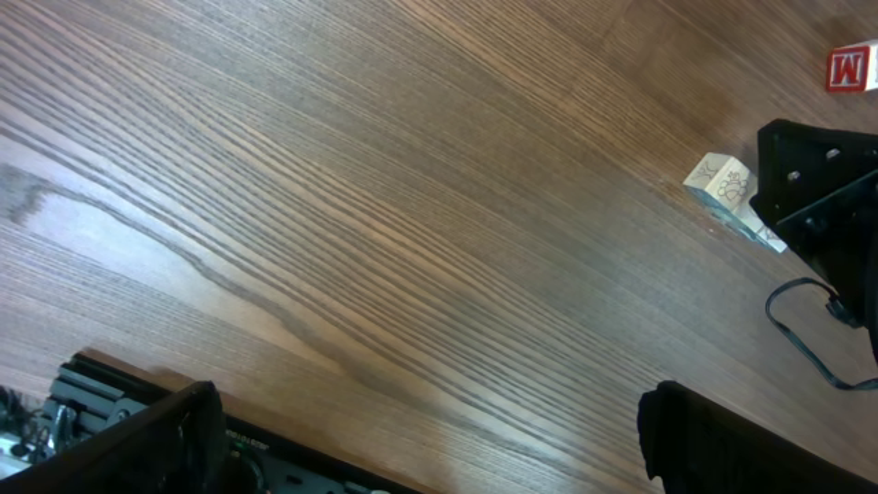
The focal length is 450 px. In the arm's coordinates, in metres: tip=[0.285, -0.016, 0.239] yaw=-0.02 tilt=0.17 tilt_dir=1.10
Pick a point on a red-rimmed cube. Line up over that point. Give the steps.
Red-rimmed cube: at (852, 76)
Spot straight below the gripper: (413, 194)
Offset right in the picture: about 0.313 m
Offset up in the picture: about 0.089 m
Picture right, in the arm's axes = (cos(yaw), sin(yaw)) = (cos(-0.02), sin(-0.02)) = (1.000, -0.020)
Picture up, in the arm's axes = (-sin(yaw), cos(yaw)) = (0.020, 1.000)
Move = offset right * picture right + offset up * picture up = 0.313 * (1.000, -0.020) + 0.089 * (0.020, 1.000) = (0.315, 0.083) m
Goal = tip + move = (0.285, -0.016) + (0.315, 0.083) = (0.600, 0.067) m
Distance to move = sqrt(0.315^2 + 0.083^2) = 0.326 m
Lined up before the move (within 0.02 m)? 0.326 >= 0.02, so no
